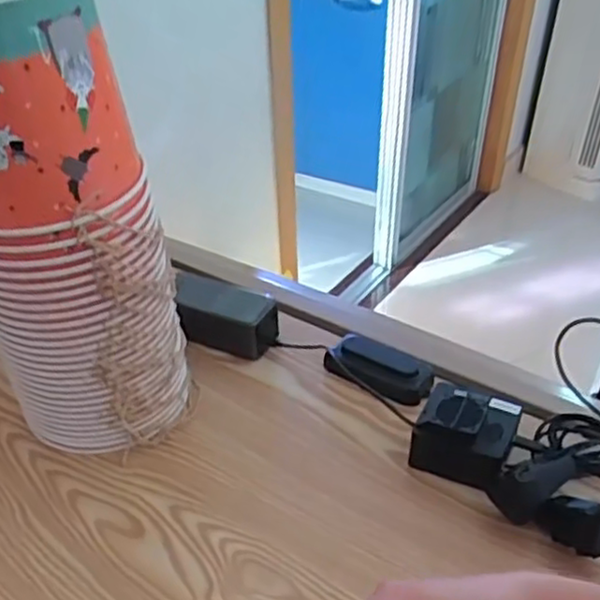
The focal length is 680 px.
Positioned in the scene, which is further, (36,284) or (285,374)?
(285,374)

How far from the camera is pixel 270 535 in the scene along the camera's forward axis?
1.755 ft

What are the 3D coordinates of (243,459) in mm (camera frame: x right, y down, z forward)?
(-52, 146, 606)

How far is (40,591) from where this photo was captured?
1.617 feet

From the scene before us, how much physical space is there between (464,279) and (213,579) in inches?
73.51

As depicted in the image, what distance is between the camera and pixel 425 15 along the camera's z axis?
6.203 ft

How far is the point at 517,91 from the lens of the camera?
269.8 centimetres

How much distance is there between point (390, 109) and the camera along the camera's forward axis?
216.2cm

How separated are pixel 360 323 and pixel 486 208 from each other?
1902 mm

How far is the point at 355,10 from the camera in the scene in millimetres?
2335

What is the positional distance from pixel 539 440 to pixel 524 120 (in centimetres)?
237.5

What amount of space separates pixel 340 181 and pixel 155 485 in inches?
86.07

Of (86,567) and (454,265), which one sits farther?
(454,265)

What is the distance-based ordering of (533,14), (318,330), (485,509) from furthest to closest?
(533,14), (318,330), (485,509)

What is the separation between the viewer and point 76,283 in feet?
1.694

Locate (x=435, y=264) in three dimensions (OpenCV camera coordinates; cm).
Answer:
(41.7, -9.1, 224.1)

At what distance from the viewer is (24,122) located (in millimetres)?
456

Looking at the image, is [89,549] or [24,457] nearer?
[89,549]

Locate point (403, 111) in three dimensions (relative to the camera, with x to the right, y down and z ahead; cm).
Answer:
(29.3, -52.0, 217.5)

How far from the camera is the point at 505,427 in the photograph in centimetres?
57.4

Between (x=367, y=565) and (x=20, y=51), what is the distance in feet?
1.397

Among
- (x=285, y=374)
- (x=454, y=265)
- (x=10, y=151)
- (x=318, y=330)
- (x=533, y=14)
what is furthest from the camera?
(x=533, y=14)

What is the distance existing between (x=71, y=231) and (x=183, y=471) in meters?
0.231
